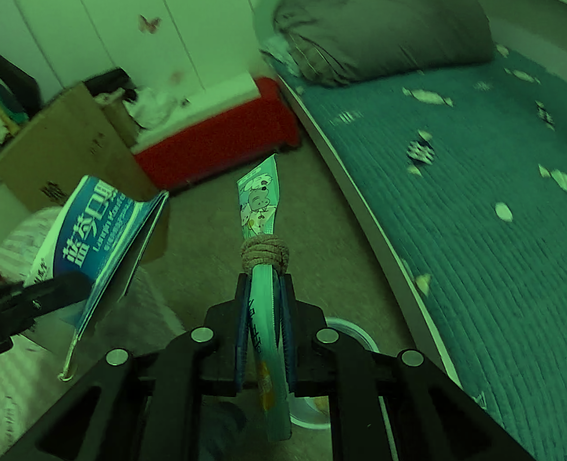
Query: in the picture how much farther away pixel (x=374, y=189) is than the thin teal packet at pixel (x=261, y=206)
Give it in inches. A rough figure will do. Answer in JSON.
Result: {"result_in": 17}
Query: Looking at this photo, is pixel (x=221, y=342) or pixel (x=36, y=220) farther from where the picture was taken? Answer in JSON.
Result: {"result": "pixel (x=36, y=220)"}
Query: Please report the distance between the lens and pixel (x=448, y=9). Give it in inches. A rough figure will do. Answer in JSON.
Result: {"result_in": 25}
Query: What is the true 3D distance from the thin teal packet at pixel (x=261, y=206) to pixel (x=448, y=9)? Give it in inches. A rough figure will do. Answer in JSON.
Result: {"result_in": 44}
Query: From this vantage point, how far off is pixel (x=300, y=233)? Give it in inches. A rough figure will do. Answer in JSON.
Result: {"result_in": 42}
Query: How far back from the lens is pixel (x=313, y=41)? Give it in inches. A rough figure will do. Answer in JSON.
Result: {"result_in": 30}
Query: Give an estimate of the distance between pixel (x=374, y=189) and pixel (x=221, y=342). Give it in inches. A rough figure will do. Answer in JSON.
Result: {"result_in": 21}
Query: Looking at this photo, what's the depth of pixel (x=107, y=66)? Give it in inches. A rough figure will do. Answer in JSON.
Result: {"result_in": 42}
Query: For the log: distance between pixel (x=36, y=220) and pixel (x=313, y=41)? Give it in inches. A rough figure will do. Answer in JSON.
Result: {"result_in": 36}
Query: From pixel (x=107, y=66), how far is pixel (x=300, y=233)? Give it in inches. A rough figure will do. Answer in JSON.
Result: {"result_in": 52}
